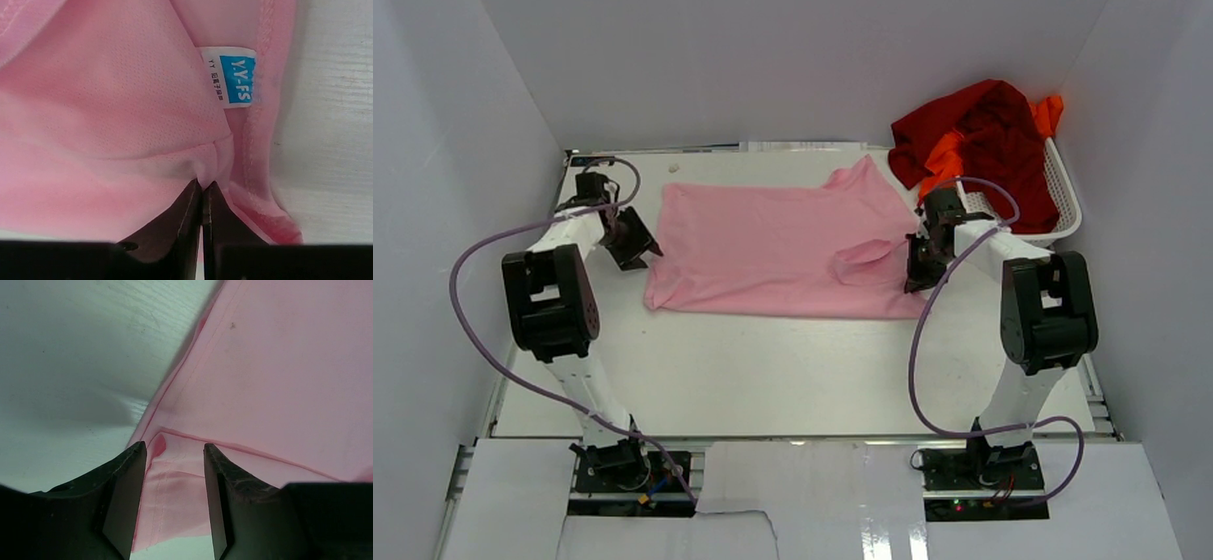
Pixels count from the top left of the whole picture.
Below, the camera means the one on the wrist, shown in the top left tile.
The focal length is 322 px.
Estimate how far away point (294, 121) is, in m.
0.132
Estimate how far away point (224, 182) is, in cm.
15.1
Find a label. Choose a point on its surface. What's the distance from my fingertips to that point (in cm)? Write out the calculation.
Where the fingertips would meet: pixel (203, 189), depth: about 14.9 cm
Label: pixel (239, 79), depth: about 12.5 cm
Ahead = object depth - fingertip depth = 12.5 - 14.9 = -2.4 cm
Right of the fingertips: about 1.5 cm
Down from the fingertips: about -4.5 cm
Straight-line distance = sqrt(ahead^2 + right^2 + down^2) = sqrt((-2.4)^2 + 1.5^2 + (-4.5)^2) = 5.3 cm
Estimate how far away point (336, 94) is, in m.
0.122
